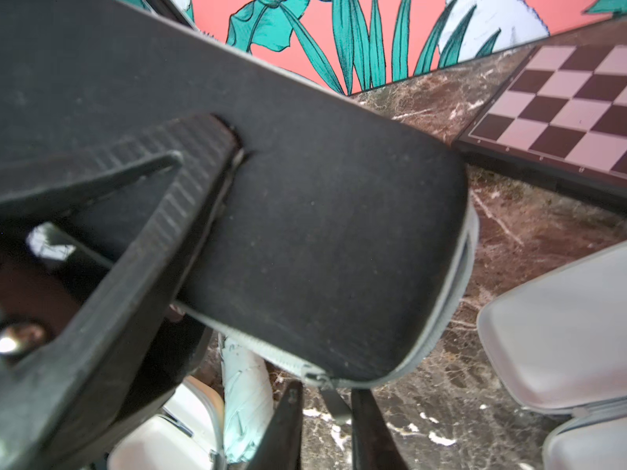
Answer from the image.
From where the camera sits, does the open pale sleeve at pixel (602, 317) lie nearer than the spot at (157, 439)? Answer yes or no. yes
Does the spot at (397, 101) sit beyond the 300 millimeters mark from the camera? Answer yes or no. yes
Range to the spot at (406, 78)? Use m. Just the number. 0.492
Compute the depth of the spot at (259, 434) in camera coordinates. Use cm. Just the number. 27.5
